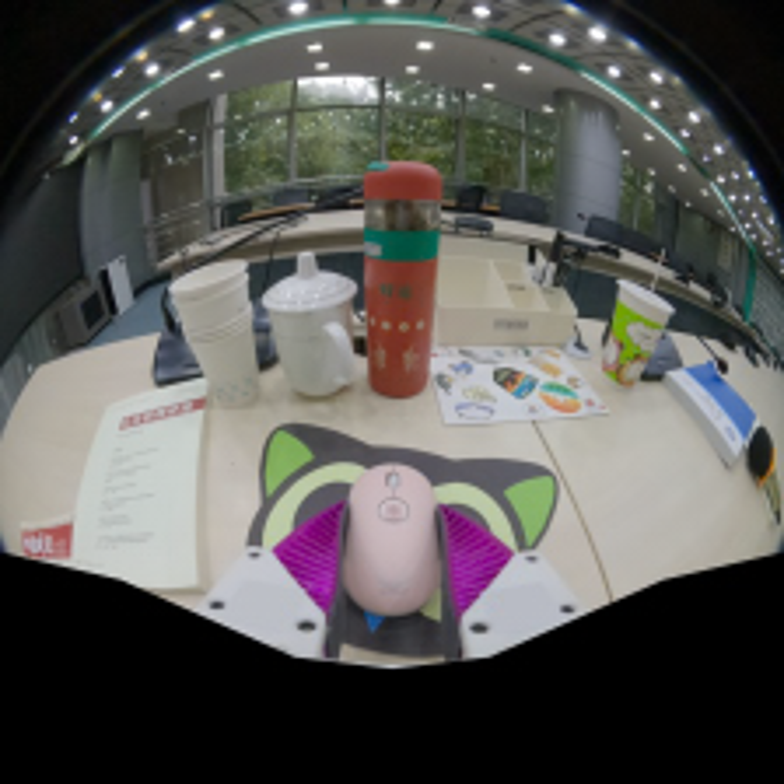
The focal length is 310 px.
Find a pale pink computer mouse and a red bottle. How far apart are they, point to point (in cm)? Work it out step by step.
Pale pink computer mouse: at (390, 558), depth ≈ 12.6 cm
Red bottle: at (400, 197), depth ≈ 19.7 cm
Offset in the image plane ≈ 22.2 cm
Depth offset = 19.7 - 12.6 = 7.1 cm
Straight-line distance = √(offset in the image plane² + depth offset²) = √(22.2² + 7.1²) = 23.3 cm
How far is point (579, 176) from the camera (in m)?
2.510
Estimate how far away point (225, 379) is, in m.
0.271
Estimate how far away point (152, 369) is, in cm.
35.4
